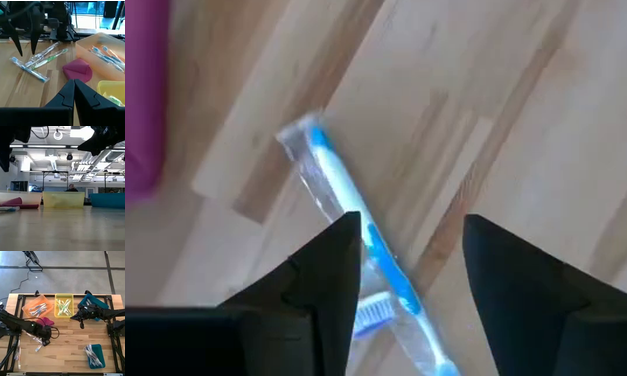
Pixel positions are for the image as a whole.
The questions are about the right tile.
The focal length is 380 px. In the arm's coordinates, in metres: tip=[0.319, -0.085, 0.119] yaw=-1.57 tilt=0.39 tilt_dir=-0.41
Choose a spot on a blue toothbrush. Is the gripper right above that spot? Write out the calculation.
Blue toothbrush: pixel (341, 195)
Where the gripper would land: (362, 204)
Gap right in the image ~ -0.012 m
Gap up in the image ~ 0.005 m
Image right, in the arm's axes = (cos(yaw), sin(yaw)) = (cos(-1.57), sin(-1.57)) = (0.001, -1.000)
Image up, in the arm's axes = (-sin(yaw), cos(yaw)) = (1.000, 0.001)
Move = gap right * image right + gap up * image up = -0.012 * (0.001, -1.000) + 0.005 * (1.000, 0.001) = (0.005, 0.012) m
New position = tip + move = (0.319, -0.085) + (0.005, 0.012) = (0.324, -0.073) m
Distance to move = sqrt(0.005**2 + 0.012**2) = 0.013 m
Lined up (within 0.02 m)? 0.013 < 0.02, so yes
